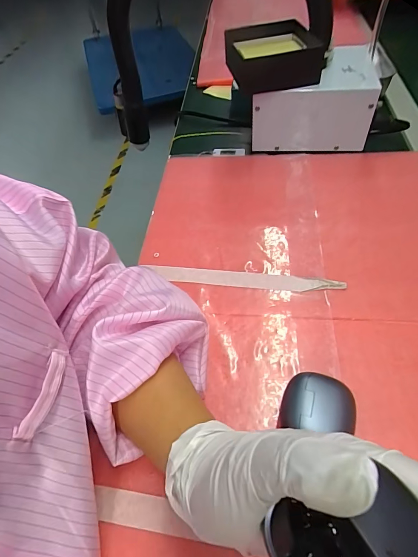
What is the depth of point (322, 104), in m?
0.41
